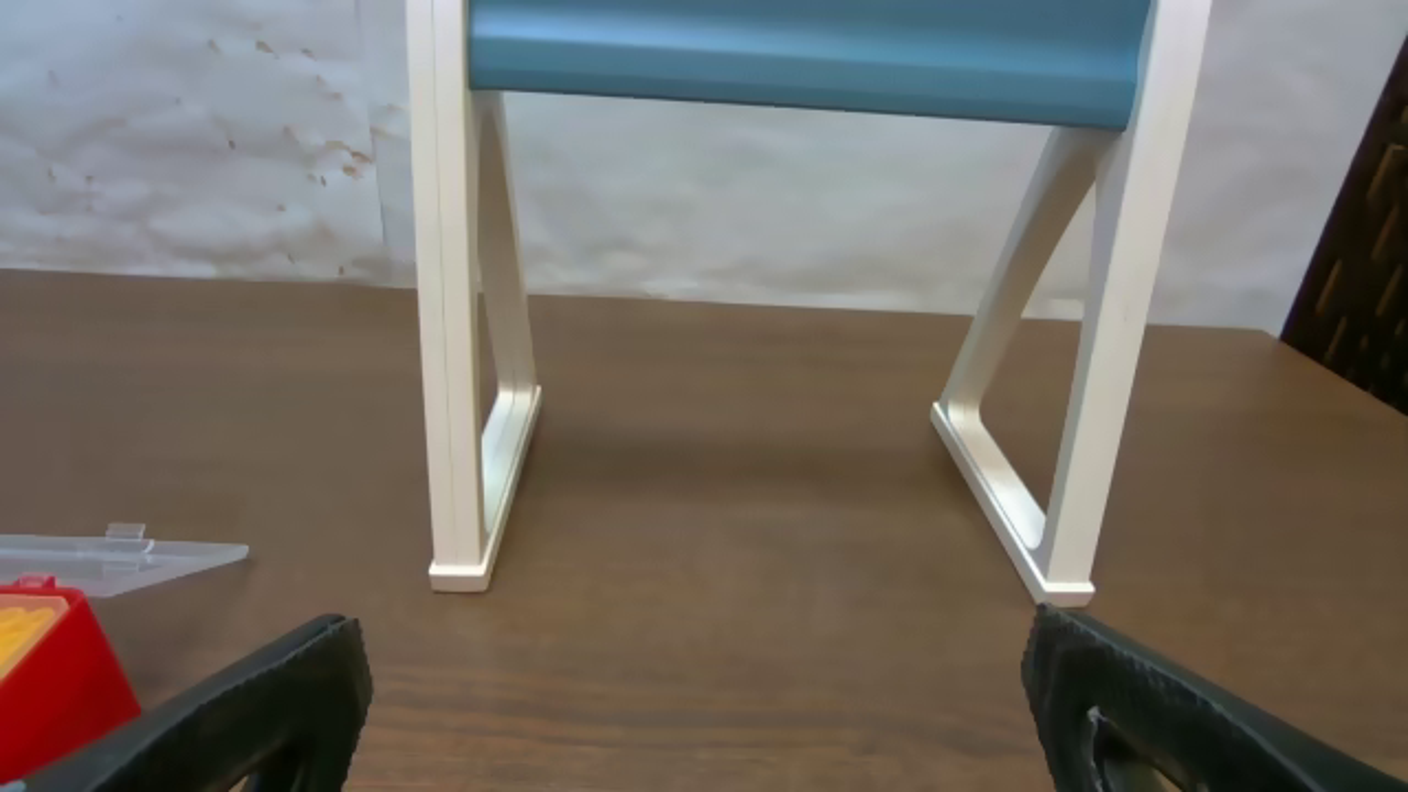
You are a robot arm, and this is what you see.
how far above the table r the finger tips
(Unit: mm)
179 millimeters
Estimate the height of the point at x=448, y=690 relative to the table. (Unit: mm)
0 millimeters
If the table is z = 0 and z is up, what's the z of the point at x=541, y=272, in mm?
18 millimeters
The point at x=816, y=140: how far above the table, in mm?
138 millimeters
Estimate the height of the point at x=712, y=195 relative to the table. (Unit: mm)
90 millimeters
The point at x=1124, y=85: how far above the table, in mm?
225 millimeters
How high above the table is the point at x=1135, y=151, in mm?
203 millimeters
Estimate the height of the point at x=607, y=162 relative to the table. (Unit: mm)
112 millimeters
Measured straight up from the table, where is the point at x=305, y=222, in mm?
52 millimeters
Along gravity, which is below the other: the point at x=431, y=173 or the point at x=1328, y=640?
the point at x=1328, y=640
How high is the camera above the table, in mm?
257 millimeters
